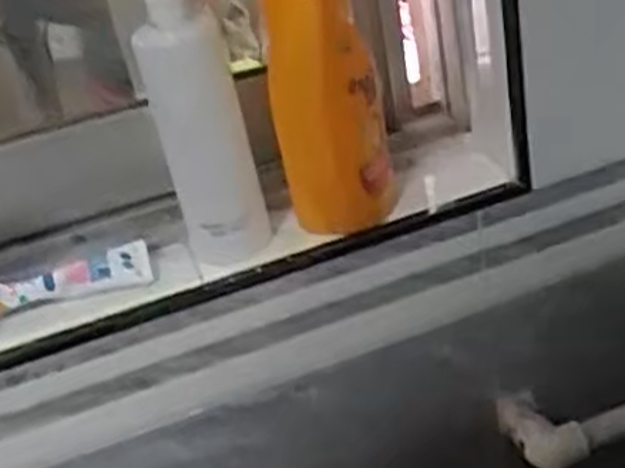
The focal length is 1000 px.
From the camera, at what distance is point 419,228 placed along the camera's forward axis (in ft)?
2.65

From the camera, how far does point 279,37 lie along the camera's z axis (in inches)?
31.20

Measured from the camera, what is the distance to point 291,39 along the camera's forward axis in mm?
785

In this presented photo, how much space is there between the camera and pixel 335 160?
0.83 metres

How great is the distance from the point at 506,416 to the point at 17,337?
1.437ft

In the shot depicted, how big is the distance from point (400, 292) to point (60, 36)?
1.57 m

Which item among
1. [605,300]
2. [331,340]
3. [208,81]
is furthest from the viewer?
[605,300]

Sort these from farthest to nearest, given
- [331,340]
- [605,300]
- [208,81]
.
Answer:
[605,300] > [331,340] > [208,81]

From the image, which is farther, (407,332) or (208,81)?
(407,332)

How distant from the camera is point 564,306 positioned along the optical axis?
2.969ft

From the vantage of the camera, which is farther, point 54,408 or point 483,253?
point 483,253

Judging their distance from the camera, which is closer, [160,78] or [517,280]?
[160,78]

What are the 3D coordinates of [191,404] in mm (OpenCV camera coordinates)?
(-91, 130, 789)

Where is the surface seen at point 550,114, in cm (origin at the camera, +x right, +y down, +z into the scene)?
(21.5, -10.8, 88.5)

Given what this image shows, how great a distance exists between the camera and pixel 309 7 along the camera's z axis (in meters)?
0.74

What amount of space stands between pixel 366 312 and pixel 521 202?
0.530 ft

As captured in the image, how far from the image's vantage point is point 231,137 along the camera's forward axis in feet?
2.51

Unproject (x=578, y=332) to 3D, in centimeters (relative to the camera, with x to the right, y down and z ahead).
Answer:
(24.7, 9.2, 91.6)

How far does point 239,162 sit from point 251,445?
0.24 metres

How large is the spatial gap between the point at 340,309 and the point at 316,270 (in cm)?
4.0

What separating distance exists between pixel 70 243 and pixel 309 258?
19.7 cm

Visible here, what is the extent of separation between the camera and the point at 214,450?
0.85 m

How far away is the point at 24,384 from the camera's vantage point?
74.2 centimetres
